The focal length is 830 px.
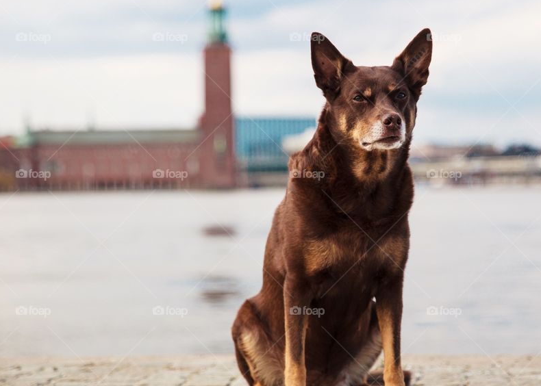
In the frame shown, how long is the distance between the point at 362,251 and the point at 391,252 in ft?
0.39

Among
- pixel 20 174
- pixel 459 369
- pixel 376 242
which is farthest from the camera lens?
pixel 20 174

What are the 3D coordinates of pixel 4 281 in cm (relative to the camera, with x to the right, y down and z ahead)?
(-378, 126, 1193)

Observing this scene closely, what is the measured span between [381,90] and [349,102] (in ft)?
0.45

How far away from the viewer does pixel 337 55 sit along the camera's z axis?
344 cm

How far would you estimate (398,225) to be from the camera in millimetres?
3399

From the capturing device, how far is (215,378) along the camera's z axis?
4.70m

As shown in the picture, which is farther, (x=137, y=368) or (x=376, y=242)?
(x=137, y=368)

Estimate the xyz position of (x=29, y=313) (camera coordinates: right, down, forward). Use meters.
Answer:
(-2.43, 1.22, 8.47)

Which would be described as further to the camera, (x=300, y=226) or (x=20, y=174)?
(x=20, y=174)

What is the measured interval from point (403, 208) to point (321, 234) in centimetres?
36

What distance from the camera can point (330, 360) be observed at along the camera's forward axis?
12.3 feet

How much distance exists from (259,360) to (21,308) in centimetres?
590

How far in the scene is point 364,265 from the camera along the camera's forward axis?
3360 millimetres

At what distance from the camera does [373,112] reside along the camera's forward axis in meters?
3.31

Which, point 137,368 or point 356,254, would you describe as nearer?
point 356,254

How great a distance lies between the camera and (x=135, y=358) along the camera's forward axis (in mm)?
5458

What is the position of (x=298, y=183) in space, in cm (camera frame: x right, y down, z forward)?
(12, -4, 347)

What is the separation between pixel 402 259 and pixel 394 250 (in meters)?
0.05

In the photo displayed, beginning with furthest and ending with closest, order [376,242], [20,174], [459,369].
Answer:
[20,174], [459,369], [376,242]

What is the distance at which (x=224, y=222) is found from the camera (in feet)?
96.6

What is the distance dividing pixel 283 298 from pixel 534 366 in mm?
1968

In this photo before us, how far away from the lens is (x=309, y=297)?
342 cm
